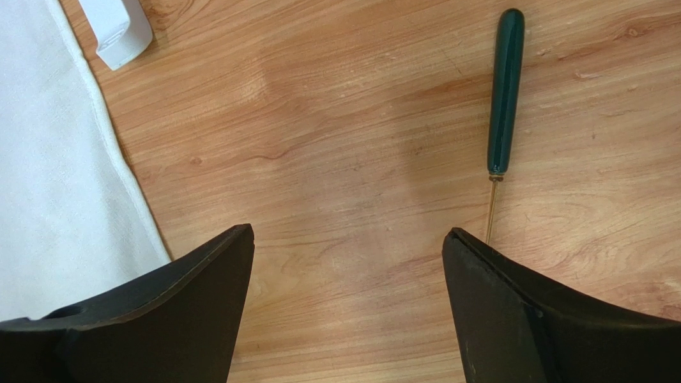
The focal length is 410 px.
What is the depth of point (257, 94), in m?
0.261
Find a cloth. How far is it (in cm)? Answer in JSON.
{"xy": [53, 236], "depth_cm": 33.2}
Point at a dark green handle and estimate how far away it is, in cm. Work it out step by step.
Location: (513, 25)
Edges: (498, 175), (513, 9)
Apparent size = sqrt((513 - 498)**2 + (175 - 9)**2) = 167 px
Physical size ~ 8.2 cm
Depth = focal length * physical size / apparent size = 410 * 8.2 / 167 = 20.1 cm
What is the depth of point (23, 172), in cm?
33.2
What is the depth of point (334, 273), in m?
0.262
